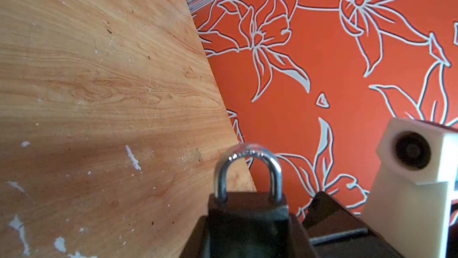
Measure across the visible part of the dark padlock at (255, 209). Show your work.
Actual size ≈ 3.1 cm
Endpoints: (208, 208), (288, 210)
Size in the image = √((288 - 208)² + (210 - 208)²) = 80 px
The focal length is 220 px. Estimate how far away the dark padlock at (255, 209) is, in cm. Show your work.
Depth = focal length · actual size / size in the image = 220 · 3.1 / 80 = 8.5 cm
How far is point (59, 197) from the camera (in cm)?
15.3
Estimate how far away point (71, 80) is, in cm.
19.7
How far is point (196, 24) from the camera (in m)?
0.732
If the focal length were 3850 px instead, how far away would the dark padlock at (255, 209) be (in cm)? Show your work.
Depth = focal length · actual size / size in the image = 3850 · 3.1 / 80 = 149.2 cm
